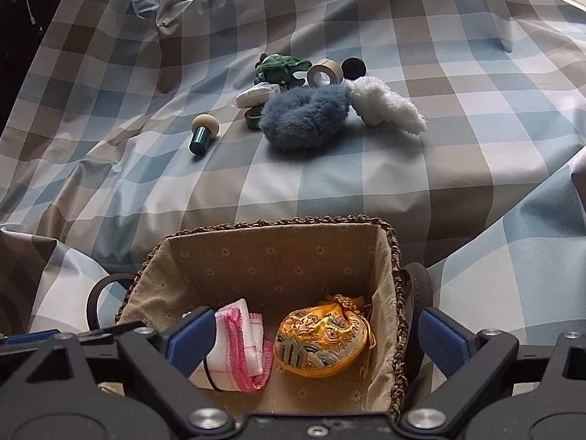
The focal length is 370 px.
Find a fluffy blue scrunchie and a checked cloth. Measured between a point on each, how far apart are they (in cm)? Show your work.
Fluffy blue scrunchie: at (300, 118), depth ≈ 38.9 cm
Checked cloth: at (549, 195), depth ≈ 23.1 cm
Difference in the image plane ≈ 20.7 cm
Depth difference = 38.9 − 23.1 = 15.8 cm
Distance = √(difference in the image plane² + depth difference²) = √(20.7² + 15.8²) = 26.0 cm
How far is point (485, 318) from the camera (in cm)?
20.5
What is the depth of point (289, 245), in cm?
33.3
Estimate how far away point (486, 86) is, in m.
0.453
